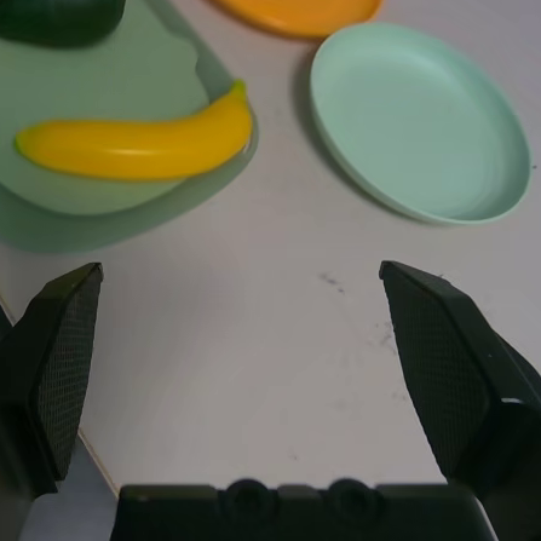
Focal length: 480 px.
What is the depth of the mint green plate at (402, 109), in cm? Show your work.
Real size: about 19.1 cm
Edges: (330, 37), (506, 214)
Size in pixels = sqrt((506 - 330)^2 + (214 - 37)^2) = 250 px
Depth = focal length * real size / size in pixels = 480 * 19.1 / 250 = 36.7 cm
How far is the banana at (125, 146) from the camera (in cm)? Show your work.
Real size: about 13.9 cm
Edges: (41, 165), (252, 119)
Size in pixels = sqrt((252 - 41)^2 + (165 - 119)^2) = 216 px
Depth = focal length * real size / size in pixels = 480 * 13.9 / 216 = 30.9 cm
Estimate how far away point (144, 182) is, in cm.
30.5
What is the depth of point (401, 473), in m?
0.273
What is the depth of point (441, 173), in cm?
36.6
